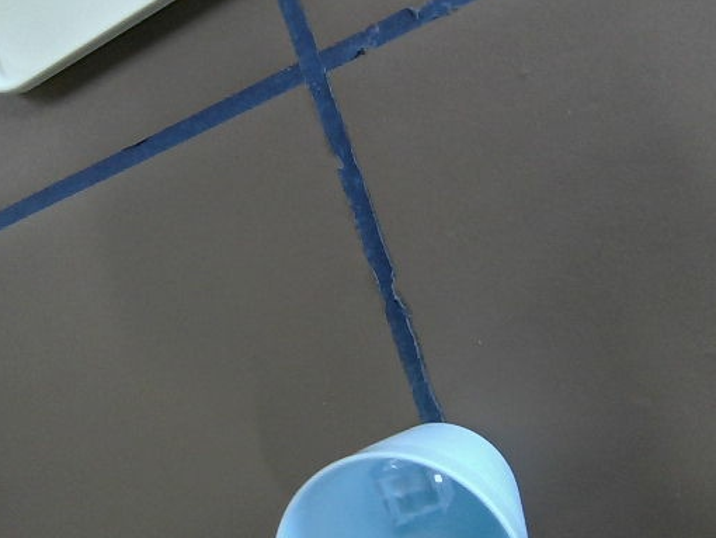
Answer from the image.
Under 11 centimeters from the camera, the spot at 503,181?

No.

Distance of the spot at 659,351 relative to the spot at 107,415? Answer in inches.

About 10 inches.

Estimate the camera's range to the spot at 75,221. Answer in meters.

About 0.32 meters.

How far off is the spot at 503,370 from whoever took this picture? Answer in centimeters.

About 26 centimeters.

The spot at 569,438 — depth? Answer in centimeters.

About 25 centimeters.

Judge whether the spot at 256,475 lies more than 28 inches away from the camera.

No.

